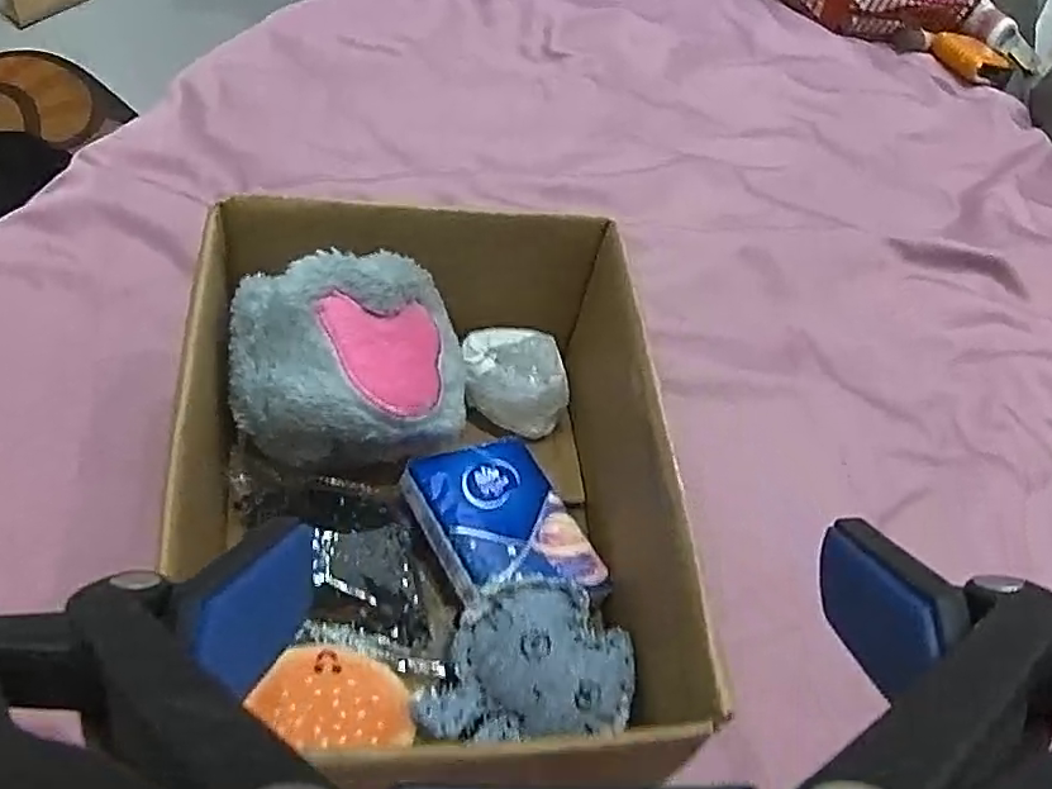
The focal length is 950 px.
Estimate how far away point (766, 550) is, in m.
0.38
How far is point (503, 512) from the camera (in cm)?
33.3
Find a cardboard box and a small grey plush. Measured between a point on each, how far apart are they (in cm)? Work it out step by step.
Cardboard box: at (499, 266), depth ≈ 36.6 cm
Small grey plush: at (533, 666), depth ≈ 28.3 cm
Offset in the image plane ≈ 13.0 cm
Depth offset = 36.6 - 28.3 = 8.3 cm
Straight-line distance = sqrt(offset in the image plane^2 + depth offset^2) = sqrt(13.0^2 + 8.3^2) = 15.4 cm
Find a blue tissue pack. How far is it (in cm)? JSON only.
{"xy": [491, 517], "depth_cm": 32.9}
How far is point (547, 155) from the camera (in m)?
0.52
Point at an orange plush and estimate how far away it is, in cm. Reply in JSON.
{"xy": [323, 694], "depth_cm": 27.7}
